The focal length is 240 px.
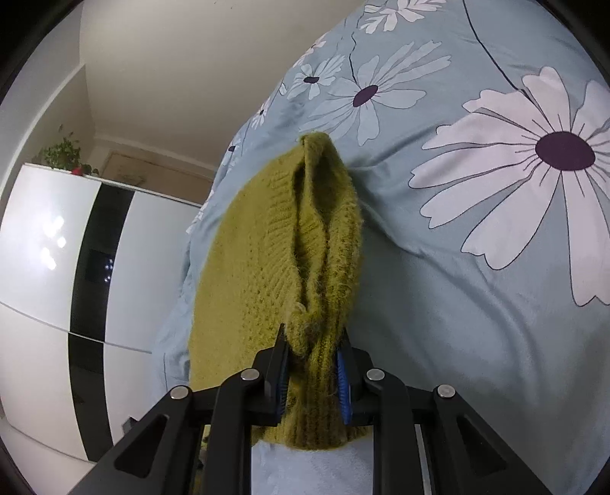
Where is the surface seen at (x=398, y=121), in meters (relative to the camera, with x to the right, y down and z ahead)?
(0.093, -0.148, 0.194)

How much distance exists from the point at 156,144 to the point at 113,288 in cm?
223.9

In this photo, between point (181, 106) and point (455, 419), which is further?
point (181, 106)

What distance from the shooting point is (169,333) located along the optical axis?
0.665 m

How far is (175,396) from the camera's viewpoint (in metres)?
0.062

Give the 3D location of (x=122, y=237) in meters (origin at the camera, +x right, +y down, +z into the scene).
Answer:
(-1.162, -0.178, 1.135)

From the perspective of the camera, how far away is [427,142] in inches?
6.40

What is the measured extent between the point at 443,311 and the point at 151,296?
58.66 inches

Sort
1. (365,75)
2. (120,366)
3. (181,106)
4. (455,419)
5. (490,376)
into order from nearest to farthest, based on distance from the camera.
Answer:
(455,419), (490,376), (365,75), (120,366), (181,106)

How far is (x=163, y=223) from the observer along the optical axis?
131.4cm

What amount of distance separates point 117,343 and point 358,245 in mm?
1516

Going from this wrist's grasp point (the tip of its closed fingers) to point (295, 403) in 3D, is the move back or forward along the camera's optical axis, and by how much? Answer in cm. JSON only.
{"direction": "back", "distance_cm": 3.2}

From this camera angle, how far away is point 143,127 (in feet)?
6.298

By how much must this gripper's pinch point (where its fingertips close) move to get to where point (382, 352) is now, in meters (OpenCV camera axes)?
(0.053, 0.026, 0.027)

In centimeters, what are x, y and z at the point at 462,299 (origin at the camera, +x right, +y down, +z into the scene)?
(9.6, 2.1, 12.2)

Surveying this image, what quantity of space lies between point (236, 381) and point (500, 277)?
144 mm

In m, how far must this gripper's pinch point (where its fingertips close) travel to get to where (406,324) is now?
0.071

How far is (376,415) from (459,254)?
0.379 feet

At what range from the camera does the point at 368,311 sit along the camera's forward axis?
6.92 inches

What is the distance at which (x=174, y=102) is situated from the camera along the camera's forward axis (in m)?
1.647

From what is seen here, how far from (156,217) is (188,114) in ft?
4.566

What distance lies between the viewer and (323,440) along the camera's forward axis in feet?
0.296

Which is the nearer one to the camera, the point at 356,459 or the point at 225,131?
the point at 356,459

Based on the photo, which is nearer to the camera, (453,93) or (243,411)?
(243,411)

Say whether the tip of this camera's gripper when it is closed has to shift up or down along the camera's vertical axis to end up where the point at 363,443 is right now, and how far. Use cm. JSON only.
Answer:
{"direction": "down", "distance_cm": 8.6}

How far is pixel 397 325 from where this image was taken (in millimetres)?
154

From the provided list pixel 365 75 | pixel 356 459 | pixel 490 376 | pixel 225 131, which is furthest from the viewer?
pixel 225 131
